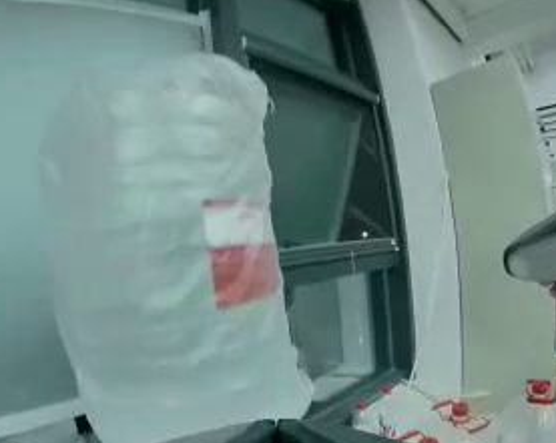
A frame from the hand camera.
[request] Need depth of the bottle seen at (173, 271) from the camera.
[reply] about 10.0 inches
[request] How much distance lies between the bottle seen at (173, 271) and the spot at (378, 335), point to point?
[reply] about 60.0 inches
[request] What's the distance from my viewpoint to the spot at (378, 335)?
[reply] about 59.7 inches
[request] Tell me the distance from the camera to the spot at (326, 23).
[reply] about 66.8 inches
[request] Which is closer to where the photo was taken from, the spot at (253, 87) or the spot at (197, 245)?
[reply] the spot at (197, 245)
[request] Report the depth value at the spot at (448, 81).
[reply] about 50.9 inches
